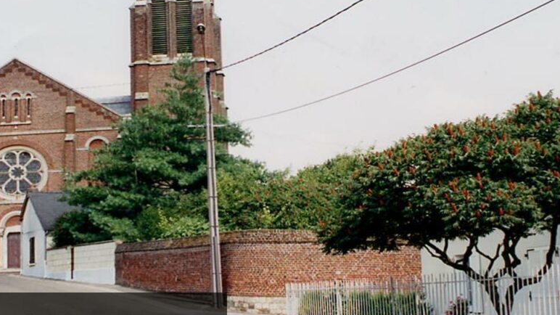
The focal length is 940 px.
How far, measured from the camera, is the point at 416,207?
664 inches

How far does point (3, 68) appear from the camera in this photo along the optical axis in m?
64.6

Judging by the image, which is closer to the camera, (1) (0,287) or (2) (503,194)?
(2) (503,194)

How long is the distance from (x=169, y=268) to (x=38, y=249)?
21.1 metres

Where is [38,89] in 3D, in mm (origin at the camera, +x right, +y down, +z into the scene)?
(-16667, -4671, 64562)

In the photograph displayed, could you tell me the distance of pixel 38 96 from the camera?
211ft

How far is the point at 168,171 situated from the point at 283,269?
1065cm

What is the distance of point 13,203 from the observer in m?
63.2

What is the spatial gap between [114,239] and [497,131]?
2475 cm

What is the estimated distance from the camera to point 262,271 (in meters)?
29.6

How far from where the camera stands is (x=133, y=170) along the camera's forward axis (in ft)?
131

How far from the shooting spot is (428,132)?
17.8m

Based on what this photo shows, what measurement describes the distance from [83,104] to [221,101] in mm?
9590

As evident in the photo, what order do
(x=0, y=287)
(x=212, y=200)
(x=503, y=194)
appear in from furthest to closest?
(x=0, y=287) > (x=212, y=200) > (x=503, y=194)

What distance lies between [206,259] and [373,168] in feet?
47.9

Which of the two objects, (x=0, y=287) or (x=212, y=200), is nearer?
(x=212, y=200)

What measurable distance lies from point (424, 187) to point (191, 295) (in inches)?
654

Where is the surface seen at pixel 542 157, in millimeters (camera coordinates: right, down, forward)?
(4516, -8, 16434)

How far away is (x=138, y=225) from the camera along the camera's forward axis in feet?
127

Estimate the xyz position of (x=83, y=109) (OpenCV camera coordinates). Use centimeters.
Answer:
(-1327, -326, 6351)

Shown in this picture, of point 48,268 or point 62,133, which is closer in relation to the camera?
point 48,268

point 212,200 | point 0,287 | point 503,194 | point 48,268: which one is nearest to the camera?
point 503,194

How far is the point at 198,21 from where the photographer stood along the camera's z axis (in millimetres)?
65391
